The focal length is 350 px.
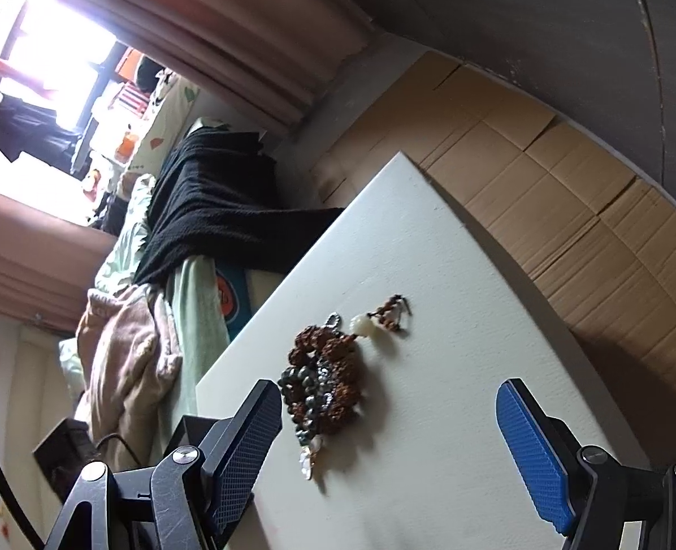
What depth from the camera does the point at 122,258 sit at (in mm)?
1187

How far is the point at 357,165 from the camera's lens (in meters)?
1.13

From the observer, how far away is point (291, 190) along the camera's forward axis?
1.40 meters

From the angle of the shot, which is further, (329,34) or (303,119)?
(303,119)

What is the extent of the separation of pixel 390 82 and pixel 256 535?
1356mm

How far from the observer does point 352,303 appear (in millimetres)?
288

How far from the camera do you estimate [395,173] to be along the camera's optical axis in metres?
0.29

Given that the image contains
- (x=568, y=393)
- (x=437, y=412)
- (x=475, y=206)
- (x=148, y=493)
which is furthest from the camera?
(x=475, y=206)

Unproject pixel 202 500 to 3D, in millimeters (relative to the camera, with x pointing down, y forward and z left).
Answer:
(53, 67, 35)

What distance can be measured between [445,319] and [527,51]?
2.151 ft

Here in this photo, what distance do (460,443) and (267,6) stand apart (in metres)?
1.55

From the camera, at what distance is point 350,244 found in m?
0.31

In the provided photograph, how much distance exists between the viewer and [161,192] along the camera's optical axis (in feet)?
3.64

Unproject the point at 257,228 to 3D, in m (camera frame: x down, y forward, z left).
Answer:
(-0.118, 0.862, 0.205)

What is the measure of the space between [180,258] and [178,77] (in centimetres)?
110.5

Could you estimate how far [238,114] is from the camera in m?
1.46

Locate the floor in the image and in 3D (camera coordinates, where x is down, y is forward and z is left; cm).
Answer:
(580, 222), at (-10.8, 54.1, -45.4)

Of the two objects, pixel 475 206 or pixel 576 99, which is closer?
pixel 576 99
